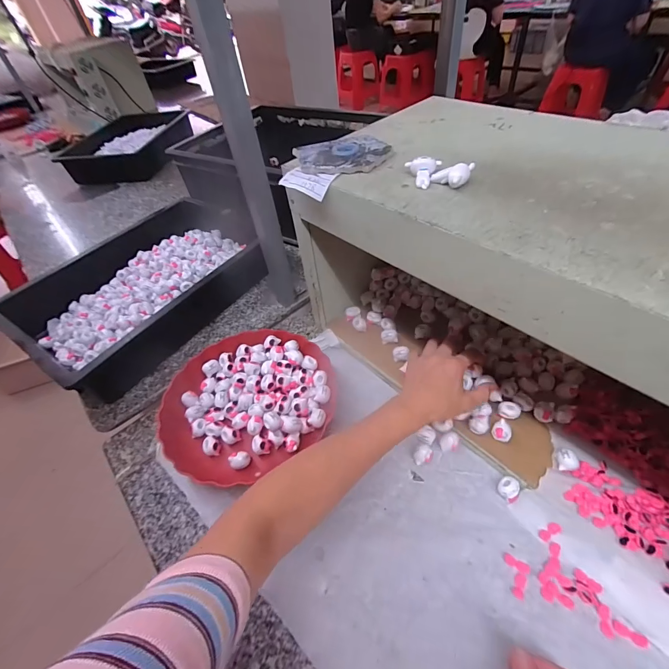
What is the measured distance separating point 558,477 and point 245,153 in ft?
1.82

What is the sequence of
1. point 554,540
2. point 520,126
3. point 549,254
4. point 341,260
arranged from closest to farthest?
point 549,254
point 554,540
point 520,126
point 341,260

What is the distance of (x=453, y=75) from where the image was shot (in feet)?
2.12

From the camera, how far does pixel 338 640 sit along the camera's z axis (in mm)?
334

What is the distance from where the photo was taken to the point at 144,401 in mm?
556

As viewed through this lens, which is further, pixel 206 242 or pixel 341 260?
pixel 206 242

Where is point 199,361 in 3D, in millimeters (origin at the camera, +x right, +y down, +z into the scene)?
(-212, 42, 538)

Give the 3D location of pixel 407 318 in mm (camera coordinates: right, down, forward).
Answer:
(126, -28, 594)

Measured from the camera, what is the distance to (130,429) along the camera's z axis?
524 mm

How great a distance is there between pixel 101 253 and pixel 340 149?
0.62m

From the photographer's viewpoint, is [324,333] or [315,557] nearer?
[315,557]

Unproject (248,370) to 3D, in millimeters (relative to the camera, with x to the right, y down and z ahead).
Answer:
(-132, 55, 521)

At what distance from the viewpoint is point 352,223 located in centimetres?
36.1

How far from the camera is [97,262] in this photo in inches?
29.17

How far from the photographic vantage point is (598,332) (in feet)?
0.77

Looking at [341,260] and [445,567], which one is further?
[341,260]

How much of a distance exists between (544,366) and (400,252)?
30.9cm

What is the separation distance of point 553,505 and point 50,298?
35.12 inches

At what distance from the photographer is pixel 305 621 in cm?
34.7

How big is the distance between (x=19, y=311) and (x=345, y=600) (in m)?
0.72

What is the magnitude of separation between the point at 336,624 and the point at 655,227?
443 mm

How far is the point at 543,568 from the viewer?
0.35 m

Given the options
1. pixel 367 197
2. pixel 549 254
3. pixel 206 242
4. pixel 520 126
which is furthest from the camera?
pixel 206 242
